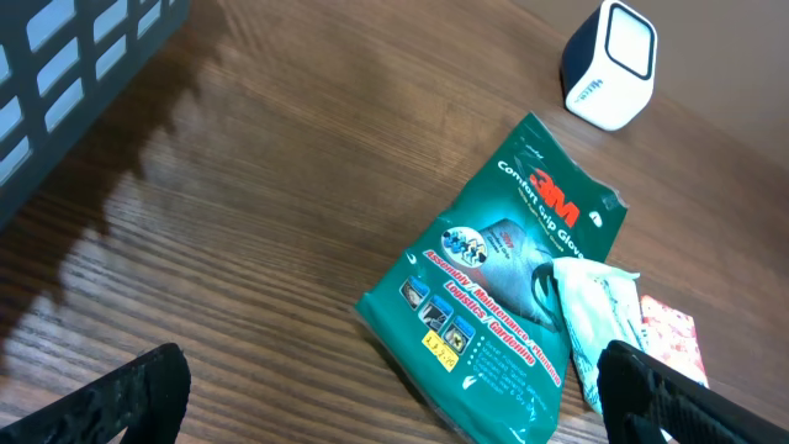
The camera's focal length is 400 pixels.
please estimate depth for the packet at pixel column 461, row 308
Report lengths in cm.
23.3cm.
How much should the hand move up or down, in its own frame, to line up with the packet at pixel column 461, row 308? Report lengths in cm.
7.5cm down.
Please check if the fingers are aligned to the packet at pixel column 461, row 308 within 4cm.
No.
